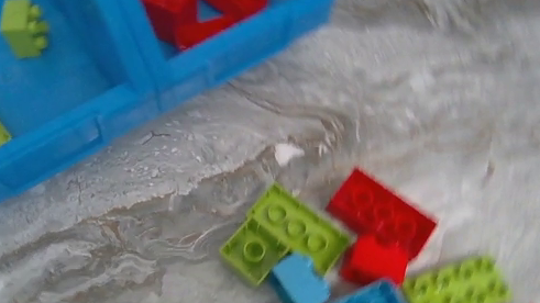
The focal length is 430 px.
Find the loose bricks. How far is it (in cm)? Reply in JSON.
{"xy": [286, 228], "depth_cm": 28.3}
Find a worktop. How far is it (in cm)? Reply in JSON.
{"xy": [94, 256], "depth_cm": 28.3}
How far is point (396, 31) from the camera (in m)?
0.37
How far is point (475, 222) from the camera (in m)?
0.30
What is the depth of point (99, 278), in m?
0.28
